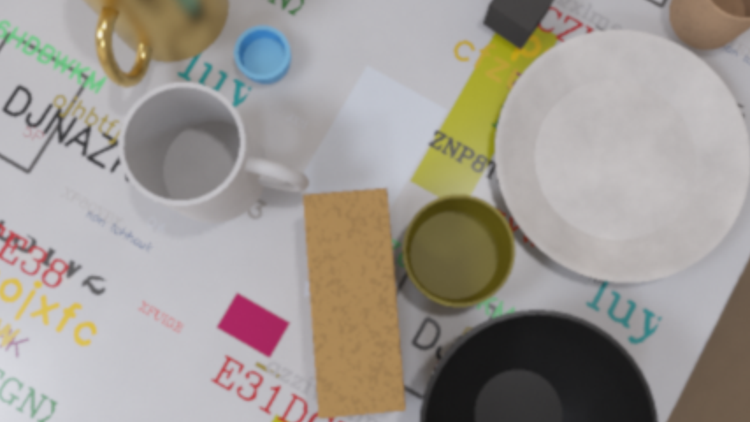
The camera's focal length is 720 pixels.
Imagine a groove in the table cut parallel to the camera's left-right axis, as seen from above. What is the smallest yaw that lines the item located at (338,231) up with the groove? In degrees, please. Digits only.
85

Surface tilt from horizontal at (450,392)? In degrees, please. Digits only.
50

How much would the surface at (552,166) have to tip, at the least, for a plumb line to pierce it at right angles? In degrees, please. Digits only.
0

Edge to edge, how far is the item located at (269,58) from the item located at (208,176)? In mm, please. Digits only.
31

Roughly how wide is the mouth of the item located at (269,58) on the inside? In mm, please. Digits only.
33

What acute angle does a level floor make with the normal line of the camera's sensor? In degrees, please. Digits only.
82

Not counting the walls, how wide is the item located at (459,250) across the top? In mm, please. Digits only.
70

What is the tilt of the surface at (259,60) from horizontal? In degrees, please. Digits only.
0

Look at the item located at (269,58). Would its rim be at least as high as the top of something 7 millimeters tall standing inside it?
yes

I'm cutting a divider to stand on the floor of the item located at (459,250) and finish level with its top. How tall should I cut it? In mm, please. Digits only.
38

